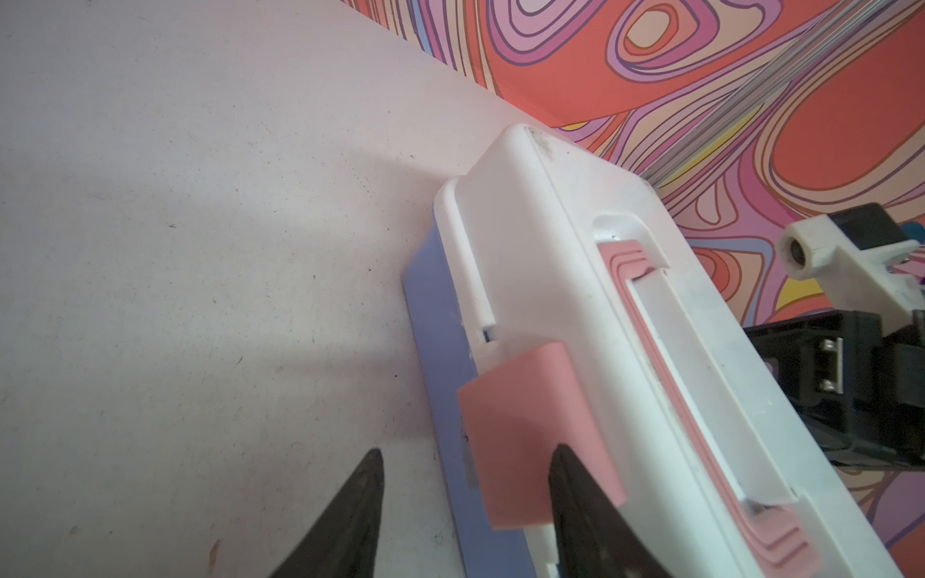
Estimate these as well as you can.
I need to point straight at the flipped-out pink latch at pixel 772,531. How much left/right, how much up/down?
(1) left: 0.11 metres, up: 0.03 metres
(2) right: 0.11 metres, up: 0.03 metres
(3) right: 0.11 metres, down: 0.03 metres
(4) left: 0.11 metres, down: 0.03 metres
(3)
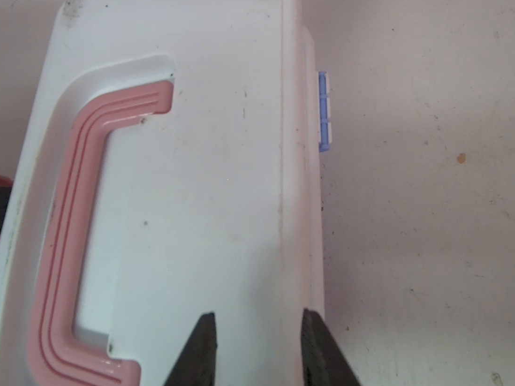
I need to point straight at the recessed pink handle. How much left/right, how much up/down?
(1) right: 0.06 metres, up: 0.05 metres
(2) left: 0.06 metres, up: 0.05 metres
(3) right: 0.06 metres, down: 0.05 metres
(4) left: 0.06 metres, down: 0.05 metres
(4)
